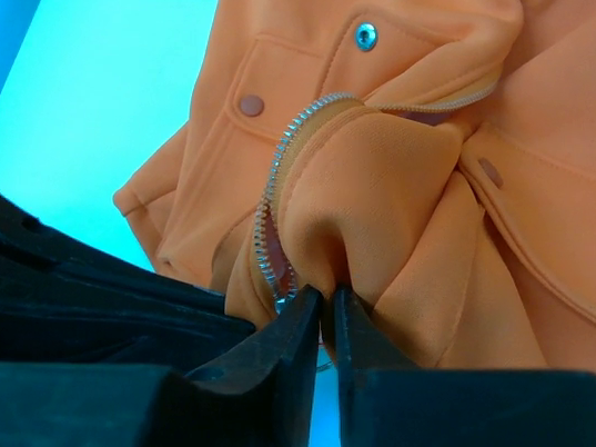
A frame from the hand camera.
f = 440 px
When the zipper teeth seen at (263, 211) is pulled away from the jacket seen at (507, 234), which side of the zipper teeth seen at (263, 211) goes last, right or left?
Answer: right
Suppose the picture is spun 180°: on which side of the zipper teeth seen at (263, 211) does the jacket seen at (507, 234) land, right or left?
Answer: left
